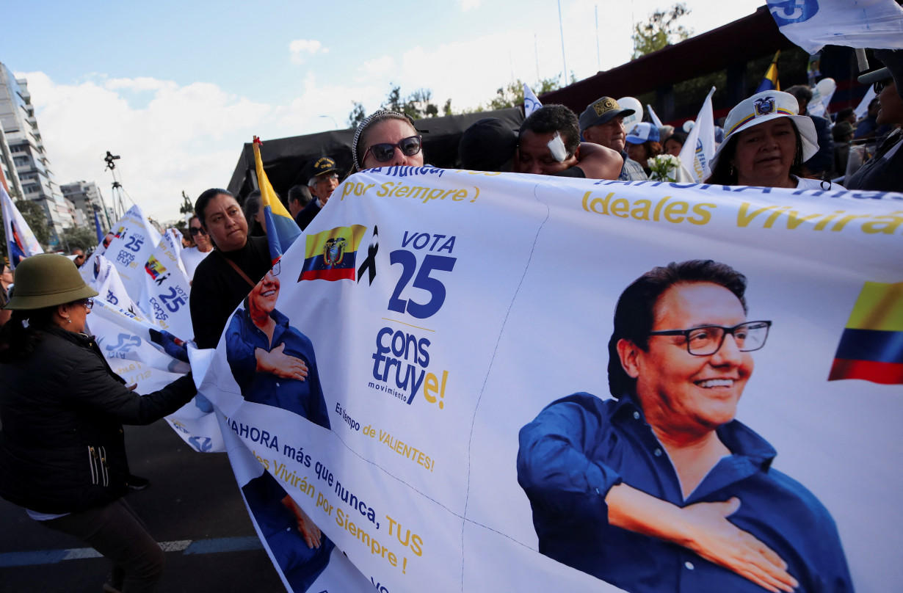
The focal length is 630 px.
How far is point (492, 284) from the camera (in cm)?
115.6
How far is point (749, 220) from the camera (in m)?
0.938
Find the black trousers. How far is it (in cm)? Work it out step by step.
Position in the image: (117, 543)
Opposite edges: (71, 513), (160, 577)
Apparent size = √((160 - 71)² + (577 - 513)²) = 110 px
Actual size ≈ 32.4 cm
Distance = focal length · actual size / apparent size = 630 · 32.4 / 110 = 185.6 cm
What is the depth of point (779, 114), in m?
1.800
